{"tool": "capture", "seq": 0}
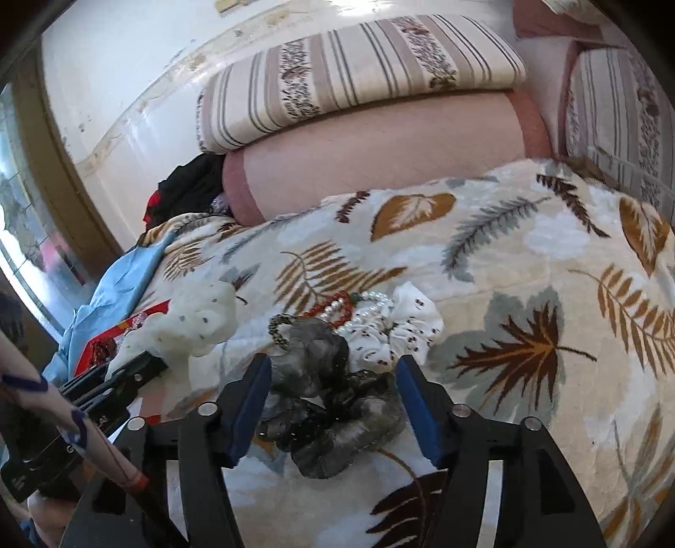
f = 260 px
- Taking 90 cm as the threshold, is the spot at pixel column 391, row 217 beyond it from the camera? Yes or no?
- no
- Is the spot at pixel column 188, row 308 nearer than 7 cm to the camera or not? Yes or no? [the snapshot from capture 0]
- no
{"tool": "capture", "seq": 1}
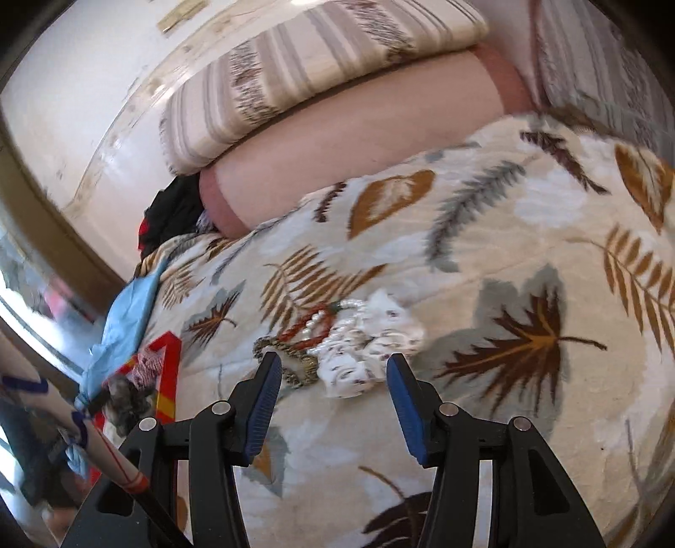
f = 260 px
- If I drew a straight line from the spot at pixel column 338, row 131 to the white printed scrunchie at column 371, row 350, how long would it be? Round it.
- 42 cm or so.
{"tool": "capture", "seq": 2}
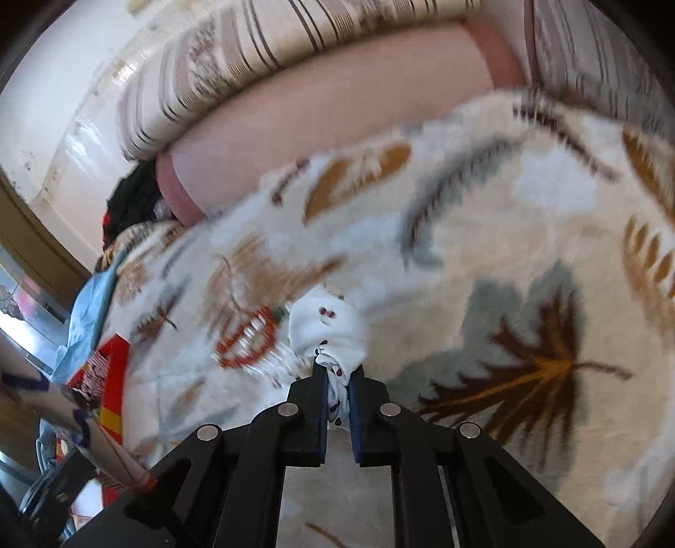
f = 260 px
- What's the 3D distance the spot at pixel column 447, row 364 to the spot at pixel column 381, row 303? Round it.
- Somewhere around 6 cm.
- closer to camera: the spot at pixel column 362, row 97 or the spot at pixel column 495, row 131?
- That would be the spot at pixel column 495, row 131.
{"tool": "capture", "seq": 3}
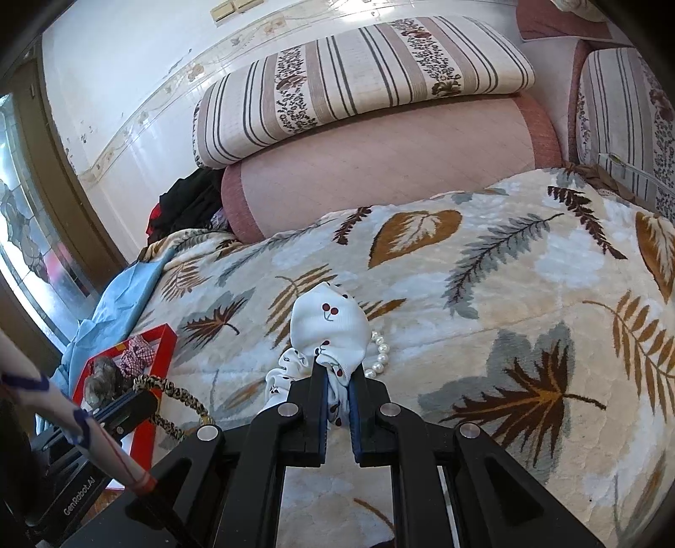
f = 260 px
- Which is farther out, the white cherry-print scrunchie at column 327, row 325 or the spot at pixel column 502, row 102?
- The spot at pixel column 502, row 102 lies farther out.
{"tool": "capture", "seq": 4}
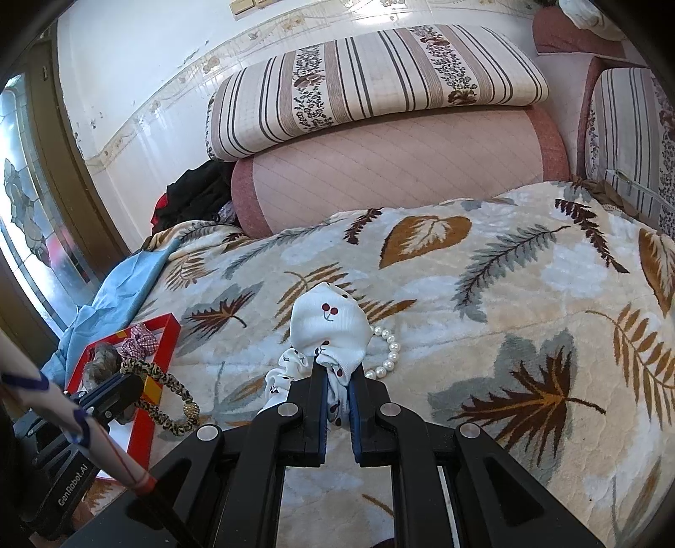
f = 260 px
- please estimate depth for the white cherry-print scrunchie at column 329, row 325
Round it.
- 10 cm.
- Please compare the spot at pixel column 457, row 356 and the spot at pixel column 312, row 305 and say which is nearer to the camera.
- the spot at pixel column 312, row 305
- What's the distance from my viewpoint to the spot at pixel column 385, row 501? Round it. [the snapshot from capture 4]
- Looks like 13 cm.
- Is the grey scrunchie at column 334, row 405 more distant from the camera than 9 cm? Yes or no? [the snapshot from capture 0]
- yes
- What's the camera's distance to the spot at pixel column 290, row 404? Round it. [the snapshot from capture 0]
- It's roughly 14 cm from the lens.
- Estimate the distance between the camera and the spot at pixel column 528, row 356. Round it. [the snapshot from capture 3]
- Roughly 16 cm from the viewpoint.
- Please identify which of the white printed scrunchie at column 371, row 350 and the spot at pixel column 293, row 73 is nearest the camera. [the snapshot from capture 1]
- Closer: the white printed scrunchie at column 371, row 350
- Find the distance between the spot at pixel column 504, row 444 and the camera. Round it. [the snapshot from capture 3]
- Close to 13 cm.
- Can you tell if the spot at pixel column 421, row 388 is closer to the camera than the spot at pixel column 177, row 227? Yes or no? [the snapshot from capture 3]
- yes
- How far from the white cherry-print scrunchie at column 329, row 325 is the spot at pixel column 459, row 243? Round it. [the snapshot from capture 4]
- About 28 cm, straight-line.
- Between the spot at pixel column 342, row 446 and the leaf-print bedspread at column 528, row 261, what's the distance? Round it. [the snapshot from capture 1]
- Estimated: 22 cm.
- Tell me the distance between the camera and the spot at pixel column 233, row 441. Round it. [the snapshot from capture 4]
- The depth is 6 cm.
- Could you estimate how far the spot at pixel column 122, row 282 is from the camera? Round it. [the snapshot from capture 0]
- Approximately 54 cm.
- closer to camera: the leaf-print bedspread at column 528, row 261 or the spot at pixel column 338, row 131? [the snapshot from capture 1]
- Looks like the leaf-print bedspread at column 528, row 261.
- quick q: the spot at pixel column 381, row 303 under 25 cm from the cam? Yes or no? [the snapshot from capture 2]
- yes
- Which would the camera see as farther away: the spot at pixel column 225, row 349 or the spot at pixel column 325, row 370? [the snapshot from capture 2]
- The spot at pixel column 225, row 349 is further.
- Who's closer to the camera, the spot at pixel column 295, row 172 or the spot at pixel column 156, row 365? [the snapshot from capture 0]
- The closer one is the spot at pixel column 156, row 365.
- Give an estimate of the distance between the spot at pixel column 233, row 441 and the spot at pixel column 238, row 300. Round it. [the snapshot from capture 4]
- 32 cm or so.
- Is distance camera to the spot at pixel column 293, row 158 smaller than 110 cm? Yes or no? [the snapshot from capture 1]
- yes
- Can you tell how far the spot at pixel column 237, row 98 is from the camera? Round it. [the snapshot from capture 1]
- Approximately 36 cm.
